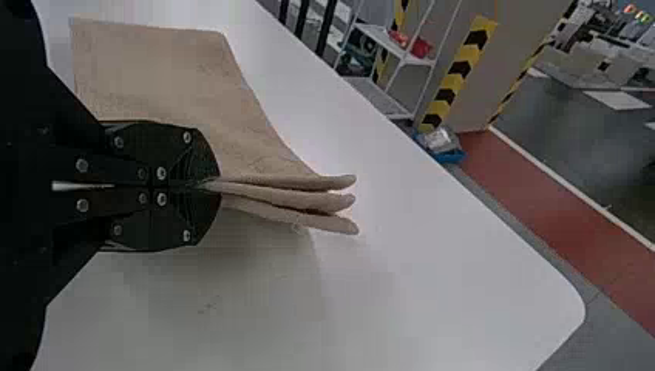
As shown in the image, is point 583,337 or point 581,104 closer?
point 583,337

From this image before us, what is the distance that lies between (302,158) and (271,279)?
0.152m

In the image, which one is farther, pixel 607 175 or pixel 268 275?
pixel 607 175

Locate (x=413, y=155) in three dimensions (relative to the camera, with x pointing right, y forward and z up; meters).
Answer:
(0.103, 0.429, 0.037)

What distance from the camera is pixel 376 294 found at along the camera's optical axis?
258 mm

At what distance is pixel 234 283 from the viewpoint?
0.232 meters

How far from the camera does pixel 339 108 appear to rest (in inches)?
18.42

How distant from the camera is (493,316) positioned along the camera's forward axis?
27.4 centimetres

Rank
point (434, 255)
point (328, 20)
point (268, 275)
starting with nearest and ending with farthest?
1. point (268, 275)
2. point (434, 255)
3. point (328, 20)

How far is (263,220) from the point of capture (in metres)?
0.282

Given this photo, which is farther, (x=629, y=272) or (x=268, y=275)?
(x=629, y=272)

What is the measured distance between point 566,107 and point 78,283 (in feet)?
17.257

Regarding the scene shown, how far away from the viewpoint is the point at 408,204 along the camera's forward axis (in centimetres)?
35.1

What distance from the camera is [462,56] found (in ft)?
6.763

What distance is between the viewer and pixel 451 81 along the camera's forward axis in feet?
7.077

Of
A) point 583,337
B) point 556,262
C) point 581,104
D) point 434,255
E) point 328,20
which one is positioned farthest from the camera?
point 581,104

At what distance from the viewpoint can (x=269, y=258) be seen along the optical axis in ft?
0.839

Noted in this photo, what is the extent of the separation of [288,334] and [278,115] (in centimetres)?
27.4

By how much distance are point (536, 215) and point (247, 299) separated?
2207mm

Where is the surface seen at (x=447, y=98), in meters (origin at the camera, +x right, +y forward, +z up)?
(0.762, 2.221, 0.570)

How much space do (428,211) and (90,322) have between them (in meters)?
0.294

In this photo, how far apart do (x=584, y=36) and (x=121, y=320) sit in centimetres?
1002.5

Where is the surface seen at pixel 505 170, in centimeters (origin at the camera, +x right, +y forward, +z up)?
(122.6, 236.0, 9.4)
